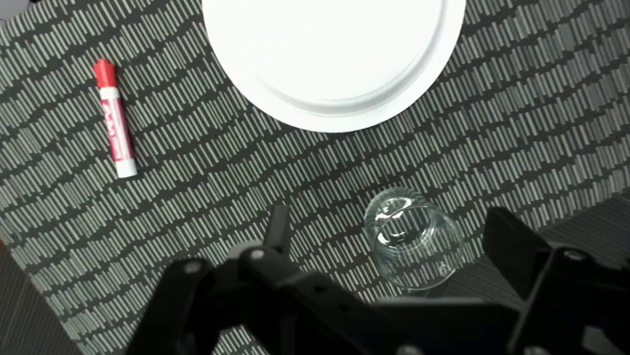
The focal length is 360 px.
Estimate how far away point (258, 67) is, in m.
0.370
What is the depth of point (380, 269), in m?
0.417
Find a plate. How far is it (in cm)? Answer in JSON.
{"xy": [334, 53], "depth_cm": 37.1}
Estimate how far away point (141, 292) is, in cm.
42.0
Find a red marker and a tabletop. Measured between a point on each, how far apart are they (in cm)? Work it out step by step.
Red marker: at (116, 123), depth: about 37.1 cm
Tabletop: at (196, 148), depth: about 39.0 cm
Gap in the image plane: about 8.0 cm
Depth gap = 39.0 - 37.1 = 1.9 cm
Straight-line distance = sqrt(gap in the image plane^2 + depth gap^2) = sqrt(8.0^2 + 1.9^2) = 8.2 cm
